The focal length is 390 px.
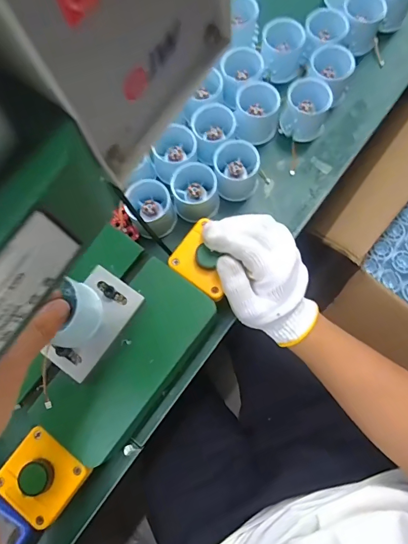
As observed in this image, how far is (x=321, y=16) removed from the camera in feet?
1.609

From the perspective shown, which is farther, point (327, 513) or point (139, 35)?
point (327, 513)

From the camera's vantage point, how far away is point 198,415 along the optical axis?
0.620 meters

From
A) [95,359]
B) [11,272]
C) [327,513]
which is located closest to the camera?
[11,272]

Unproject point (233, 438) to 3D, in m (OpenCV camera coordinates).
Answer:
(0.045, 0.252, 0.583)

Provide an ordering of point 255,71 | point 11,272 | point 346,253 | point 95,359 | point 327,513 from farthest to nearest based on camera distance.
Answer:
1. point 346,253
2. point 255,71
3. point 327,513
4. point 95,359
5. point 11,272

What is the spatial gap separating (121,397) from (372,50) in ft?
1.792

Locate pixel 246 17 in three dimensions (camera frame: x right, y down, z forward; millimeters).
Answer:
(56, -334, 510)

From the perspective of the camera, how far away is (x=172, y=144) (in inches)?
18.76

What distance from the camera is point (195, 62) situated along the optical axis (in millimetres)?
159

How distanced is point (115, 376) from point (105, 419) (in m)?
0.041

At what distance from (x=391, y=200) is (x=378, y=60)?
1.072ft

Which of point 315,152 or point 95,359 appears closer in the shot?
point 95,359

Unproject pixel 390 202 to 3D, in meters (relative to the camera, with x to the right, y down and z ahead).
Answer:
(0.378, -0.142, 0.783)

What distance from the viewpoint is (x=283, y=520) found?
43.6 cm

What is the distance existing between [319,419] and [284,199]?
11.45 inches

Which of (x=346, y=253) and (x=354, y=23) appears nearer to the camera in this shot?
(x=354, y=23)

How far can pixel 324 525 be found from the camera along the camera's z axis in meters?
0.410

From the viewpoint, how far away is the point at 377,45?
525 mm

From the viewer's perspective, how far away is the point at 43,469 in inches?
13.69

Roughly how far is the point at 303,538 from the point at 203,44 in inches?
18.22

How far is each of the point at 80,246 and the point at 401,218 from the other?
1000 mm

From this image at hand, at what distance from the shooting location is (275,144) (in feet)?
1.654
